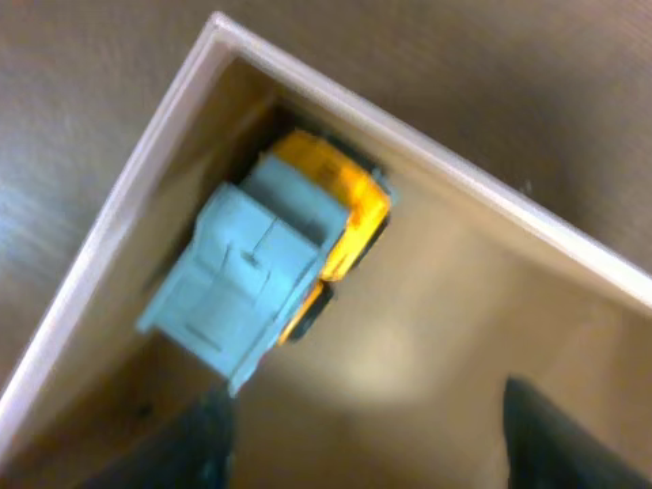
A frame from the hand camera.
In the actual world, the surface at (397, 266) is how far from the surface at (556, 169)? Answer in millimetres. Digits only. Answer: 93
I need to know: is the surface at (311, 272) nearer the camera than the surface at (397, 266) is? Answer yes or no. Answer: yes
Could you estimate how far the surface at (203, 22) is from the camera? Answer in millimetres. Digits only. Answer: 232
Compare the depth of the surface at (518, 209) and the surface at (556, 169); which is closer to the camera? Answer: surface at (518, 209)
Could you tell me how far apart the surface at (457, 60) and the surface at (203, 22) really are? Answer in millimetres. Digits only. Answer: 132
